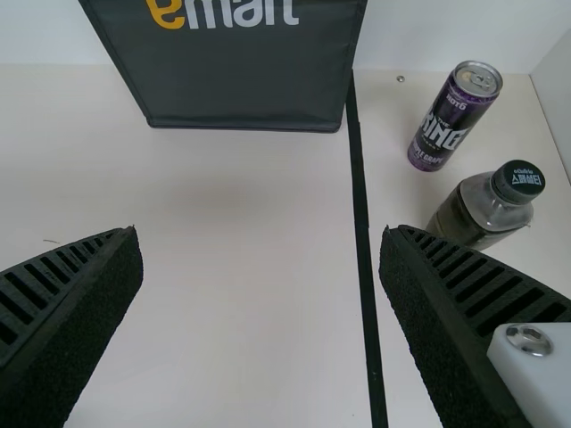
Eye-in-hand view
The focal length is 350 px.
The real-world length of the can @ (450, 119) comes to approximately 15.4 cm.
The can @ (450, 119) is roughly 5.6 cm across.
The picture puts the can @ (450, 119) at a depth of 41.2 cm.
